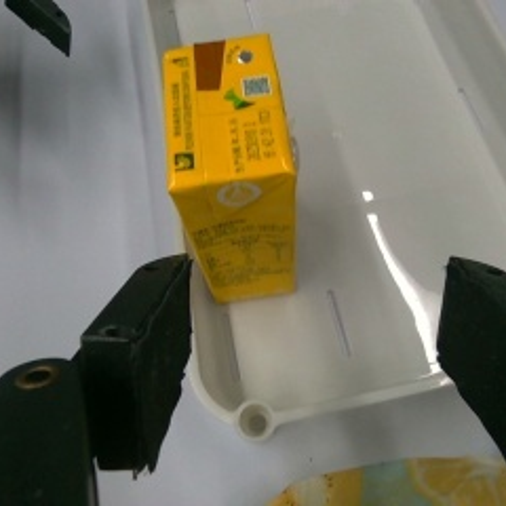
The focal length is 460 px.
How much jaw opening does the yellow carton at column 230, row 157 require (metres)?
around 0.040 metres
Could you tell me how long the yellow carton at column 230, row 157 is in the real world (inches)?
around 4.5 inches
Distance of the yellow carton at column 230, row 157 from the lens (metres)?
around 0.146 metres
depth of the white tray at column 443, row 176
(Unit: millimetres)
around 271 millimetres
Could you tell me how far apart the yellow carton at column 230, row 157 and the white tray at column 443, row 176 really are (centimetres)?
around 17.0 centimetres
